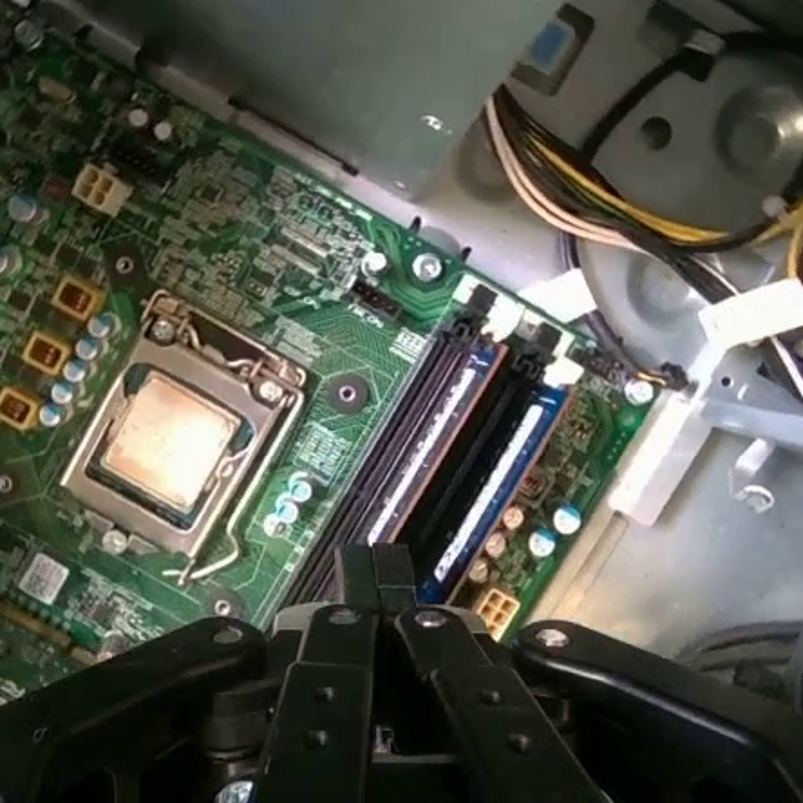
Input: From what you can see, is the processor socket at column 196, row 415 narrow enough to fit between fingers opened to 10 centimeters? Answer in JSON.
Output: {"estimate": true}
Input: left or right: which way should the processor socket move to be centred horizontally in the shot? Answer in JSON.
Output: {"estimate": "right"}
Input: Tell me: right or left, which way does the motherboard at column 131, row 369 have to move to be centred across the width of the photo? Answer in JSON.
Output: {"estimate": "right"}
